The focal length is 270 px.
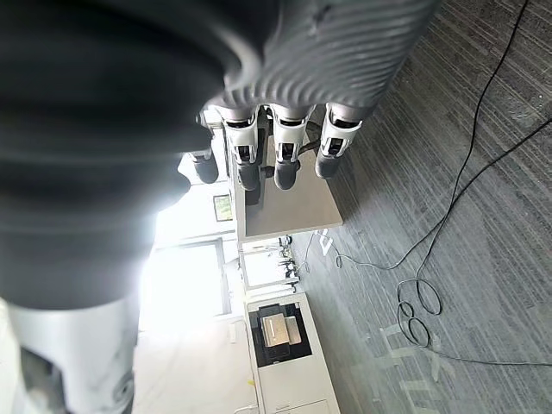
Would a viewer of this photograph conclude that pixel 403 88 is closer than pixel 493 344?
No

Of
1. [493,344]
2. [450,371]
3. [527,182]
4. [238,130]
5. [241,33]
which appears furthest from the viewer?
[450,371]

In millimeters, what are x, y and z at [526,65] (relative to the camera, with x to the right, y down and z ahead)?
(652, -389, 654)

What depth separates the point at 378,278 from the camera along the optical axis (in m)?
1.474

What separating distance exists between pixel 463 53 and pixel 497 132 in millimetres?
272

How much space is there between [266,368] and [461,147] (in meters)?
2.474

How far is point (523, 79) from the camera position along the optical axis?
2.193 feet

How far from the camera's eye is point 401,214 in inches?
47.54

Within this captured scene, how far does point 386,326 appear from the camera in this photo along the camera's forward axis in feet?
4.763

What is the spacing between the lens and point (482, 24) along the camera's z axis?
29.30 inches

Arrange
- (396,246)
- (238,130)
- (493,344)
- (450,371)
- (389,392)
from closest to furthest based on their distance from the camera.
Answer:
(238,130) < (493,344) < (450,371) < (396,246) < (389,392)

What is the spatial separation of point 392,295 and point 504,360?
1.786 feet

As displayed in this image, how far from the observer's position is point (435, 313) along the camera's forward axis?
3.549 ft

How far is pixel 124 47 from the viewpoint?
4.8cm

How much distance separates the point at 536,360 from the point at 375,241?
2.580 ft

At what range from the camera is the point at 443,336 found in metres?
1.059

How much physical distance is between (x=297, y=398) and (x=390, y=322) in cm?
158.1

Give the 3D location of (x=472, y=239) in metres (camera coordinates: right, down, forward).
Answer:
(0.679, 0.057, 0.881)

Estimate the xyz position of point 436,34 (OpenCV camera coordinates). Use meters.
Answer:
(0.581, -0.630, 0.899)

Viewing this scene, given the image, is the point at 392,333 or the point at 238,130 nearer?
the point at 238,130

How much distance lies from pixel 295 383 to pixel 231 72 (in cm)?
294.9

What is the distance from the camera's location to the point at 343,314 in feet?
6.644
